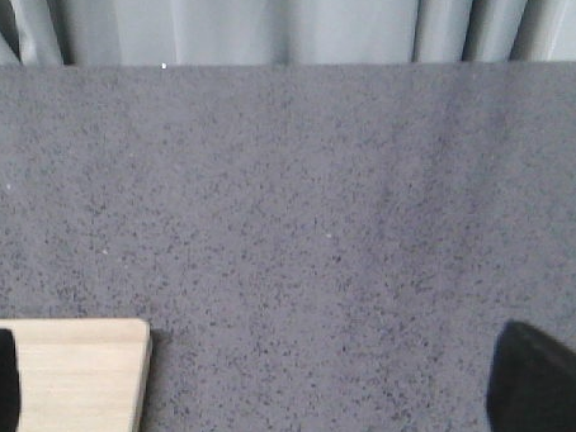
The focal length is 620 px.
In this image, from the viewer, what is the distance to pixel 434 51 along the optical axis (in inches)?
24.08

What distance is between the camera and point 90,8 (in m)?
0.60

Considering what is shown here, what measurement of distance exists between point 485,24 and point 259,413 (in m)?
0.45

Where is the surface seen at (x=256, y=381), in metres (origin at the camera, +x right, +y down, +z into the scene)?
(-0.017, 0.092, 0.348)

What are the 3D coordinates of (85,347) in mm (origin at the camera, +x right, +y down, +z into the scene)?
(-111, 72, 339)

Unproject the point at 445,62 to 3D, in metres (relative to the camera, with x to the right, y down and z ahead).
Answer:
(0.155, -0.151, 0.617)

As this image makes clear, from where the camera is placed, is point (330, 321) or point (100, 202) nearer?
point (330, 321)

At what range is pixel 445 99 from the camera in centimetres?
56.8

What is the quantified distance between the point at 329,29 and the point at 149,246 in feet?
0.98

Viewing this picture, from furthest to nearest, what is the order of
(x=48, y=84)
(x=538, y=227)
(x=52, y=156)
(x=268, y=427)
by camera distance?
(x=48, y=84) > (x=52, y=156) > (x=538, y=227) > (x=268, y=427)

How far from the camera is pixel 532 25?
617mm

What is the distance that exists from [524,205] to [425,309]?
0.432 feet

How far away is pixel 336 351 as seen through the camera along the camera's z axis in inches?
14.34

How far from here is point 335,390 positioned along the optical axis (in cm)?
34.5

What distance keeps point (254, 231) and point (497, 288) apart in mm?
164

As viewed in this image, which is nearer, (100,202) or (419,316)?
(419,316)

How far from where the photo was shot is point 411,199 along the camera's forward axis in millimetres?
464

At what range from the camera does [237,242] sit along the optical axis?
0.43 meters

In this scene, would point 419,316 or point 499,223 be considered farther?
point 499,223

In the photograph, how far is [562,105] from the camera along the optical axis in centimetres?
56.1

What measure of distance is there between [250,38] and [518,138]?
26.2 centimetres

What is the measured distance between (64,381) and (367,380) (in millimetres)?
163

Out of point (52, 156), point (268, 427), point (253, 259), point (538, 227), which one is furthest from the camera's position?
point (52, 156)
